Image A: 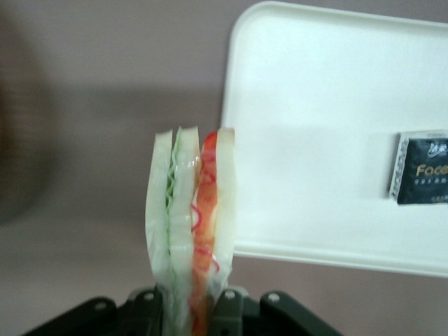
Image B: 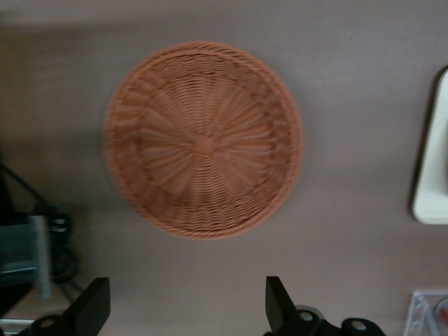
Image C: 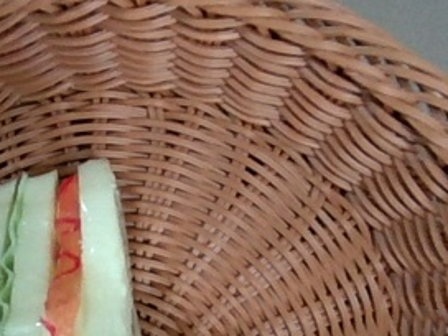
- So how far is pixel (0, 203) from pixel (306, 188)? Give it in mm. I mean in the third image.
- 112 millimeters.
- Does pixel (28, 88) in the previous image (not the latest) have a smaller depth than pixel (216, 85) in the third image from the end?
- No.
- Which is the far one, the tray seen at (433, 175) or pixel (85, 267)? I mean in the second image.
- Pixel (85, 267).
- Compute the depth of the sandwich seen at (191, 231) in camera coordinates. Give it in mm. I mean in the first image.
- 128 millimeters.
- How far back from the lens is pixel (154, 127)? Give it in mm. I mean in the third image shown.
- 236 millimeters.
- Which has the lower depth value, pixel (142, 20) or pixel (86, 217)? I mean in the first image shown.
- Pixel (142, 20).
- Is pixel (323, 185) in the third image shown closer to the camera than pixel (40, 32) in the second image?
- Yes.
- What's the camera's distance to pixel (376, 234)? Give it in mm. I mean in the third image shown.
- 248 millimeters.
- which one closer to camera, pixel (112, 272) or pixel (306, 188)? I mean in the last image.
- Pixel (112, 272).
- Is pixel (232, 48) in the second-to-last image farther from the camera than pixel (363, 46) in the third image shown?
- Yes.
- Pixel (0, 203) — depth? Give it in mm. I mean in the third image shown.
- 207 millimeters.
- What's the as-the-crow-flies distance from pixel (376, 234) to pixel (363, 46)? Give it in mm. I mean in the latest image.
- 77 millimeters.
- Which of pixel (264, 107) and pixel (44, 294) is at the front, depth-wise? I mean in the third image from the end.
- Pixel (264, 107).
